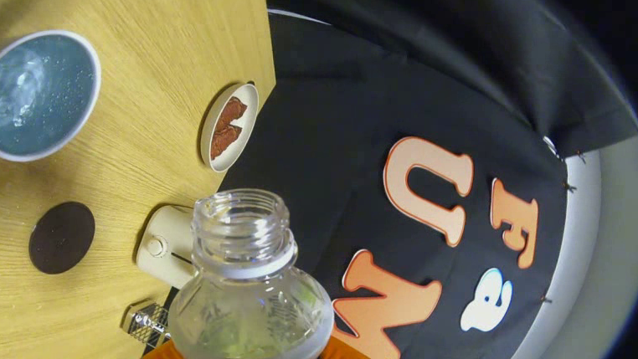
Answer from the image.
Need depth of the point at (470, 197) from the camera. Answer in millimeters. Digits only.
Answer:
797
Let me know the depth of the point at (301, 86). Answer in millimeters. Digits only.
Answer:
847
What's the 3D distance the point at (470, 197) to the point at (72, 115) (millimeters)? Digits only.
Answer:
945
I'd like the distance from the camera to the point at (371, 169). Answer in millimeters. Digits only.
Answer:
766
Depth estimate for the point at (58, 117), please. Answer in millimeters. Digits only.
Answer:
114
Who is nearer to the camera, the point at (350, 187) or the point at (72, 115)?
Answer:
point at (72, 115)
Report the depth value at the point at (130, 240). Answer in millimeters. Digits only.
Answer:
357
